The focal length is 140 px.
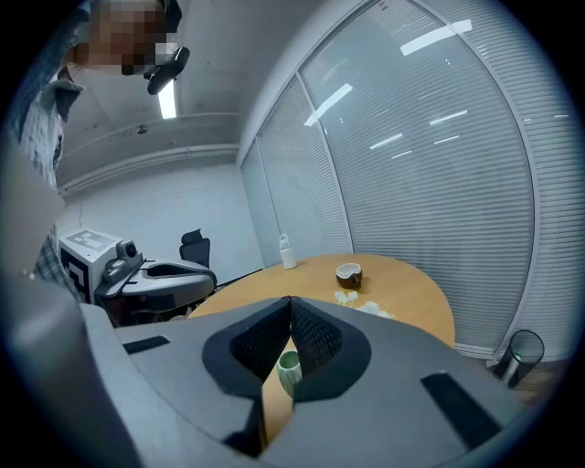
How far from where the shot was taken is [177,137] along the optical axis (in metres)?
1.904

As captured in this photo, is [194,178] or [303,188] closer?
[303,188]

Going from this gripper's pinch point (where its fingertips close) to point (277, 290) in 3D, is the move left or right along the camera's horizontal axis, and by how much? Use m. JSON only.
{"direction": "left", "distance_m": 0.062}

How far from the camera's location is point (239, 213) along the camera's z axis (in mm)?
2723

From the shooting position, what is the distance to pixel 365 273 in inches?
21.20

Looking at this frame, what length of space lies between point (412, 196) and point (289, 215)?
3.920 ft

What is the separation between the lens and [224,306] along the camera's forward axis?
53.8 centimetres

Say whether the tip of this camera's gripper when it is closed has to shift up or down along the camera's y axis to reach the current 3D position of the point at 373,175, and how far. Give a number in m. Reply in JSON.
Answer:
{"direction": "up", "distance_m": 0.377}

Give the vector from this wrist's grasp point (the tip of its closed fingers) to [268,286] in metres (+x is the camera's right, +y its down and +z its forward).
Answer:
(-0.116, 0.229, 0.564)

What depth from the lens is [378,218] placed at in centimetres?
75.4

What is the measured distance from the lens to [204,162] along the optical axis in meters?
2.426

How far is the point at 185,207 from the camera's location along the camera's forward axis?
2253 millimetres

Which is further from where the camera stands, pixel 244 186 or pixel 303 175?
pixel 244 186

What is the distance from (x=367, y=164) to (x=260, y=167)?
157.4 centimetres

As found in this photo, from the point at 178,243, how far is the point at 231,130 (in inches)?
102.25

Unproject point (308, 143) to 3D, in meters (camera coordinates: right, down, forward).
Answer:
(0.134, -0.737, 1.035)

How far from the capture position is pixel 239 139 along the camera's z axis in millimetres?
2329

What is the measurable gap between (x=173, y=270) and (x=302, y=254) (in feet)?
4.767

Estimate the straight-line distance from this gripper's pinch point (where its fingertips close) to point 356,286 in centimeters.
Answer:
43.9

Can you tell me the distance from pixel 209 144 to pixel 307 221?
96.72 inches

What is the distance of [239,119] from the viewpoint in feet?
6.894

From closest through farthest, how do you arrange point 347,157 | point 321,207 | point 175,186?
point 347,157 < point 321,207 < point 175,186

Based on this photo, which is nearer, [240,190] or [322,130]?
[322,130]

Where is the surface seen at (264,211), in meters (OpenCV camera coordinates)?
(-0.437, -0.309, 2.128)

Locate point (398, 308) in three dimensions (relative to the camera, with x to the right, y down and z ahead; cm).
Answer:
(28.9, 21.1, 29.4)

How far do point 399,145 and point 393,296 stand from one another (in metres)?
0.708

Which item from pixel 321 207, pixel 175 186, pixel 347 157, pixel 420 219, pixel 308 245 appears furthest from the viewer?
pixel 175 186
